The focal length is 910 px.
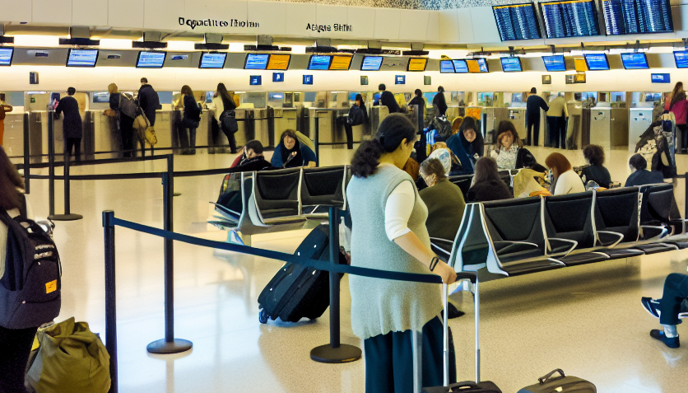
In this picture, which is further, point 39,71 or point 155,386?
point 39,71

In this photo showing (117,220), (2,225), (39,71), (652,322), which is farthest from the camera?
(39,71)

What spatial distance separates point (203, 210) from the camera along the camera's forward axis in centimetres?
1126

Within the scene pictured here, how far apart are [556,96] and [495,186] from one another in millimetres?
15360

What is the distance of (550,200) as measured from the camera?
637 cm

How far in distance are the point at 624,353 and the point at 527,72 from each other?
712 inches

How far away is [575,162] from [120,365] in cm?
1256

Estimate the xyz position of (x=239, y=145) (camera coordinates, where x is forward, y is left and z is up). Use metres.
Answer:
(21.98, 2.45, 1.24)

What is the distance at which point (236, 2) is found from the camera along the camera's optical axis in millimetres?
20043

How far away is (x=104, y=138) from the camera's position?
19931 mm

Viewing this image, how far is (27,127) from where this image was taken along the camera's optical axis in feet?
34.8

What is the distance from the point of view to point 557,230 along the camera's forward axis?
6.49 meters

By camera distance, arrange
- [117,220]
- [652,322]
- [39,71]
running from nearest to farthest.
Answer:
[117,220] → [652,322] → [39,71]

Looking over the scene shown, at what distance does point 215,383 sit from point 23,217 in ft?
5.08

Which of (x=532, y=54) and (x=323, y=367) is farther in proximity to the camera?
(x=532, y=54)

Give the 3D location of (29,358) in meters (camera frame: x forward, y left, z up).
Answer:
(3.93, 1.28, -0.66)

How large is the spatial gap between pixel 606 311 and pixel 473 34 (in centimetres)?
1677

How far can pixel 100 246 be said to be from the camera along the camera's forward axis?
878 centimetres

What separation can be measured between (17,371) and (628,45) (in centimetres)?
1798

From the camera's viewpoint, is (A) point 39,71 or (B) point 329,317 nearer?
(B) point 329,317

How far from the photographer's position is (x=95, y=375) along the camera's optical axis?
3916mm

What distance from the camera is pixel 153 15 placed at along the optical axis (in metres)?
18.9

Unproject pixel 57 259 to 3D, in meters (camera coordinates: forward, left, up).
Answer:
(3.64, 1.10, -0.23)
